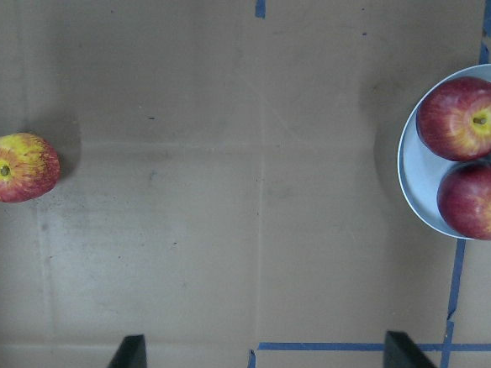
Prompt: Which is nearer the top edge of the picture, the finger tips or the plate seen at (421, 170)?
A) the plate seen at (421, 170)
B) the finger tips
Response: A)

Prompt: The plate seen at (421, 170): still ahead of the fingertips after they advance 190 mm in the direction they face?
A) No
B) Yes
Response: B)

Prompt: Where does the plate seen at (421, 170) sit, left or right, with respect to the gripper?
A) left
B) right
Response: B)

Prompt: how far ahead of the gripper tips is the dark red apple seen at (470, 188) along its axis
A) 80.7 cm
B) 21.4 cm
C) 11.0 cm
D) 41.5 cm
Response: B)

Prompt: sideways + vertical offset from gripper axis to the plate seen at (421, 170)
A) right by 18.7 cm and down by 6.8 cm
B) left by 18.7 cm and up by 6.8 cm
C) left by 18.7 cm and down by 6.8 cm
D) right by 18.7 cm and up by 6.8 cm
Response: D)

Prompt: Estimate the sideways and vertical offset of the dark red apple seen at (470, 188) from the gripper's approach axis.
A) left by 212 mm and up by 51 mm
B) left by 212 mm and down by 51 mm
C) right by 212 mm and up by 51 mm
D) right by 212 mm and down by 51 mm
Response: C)

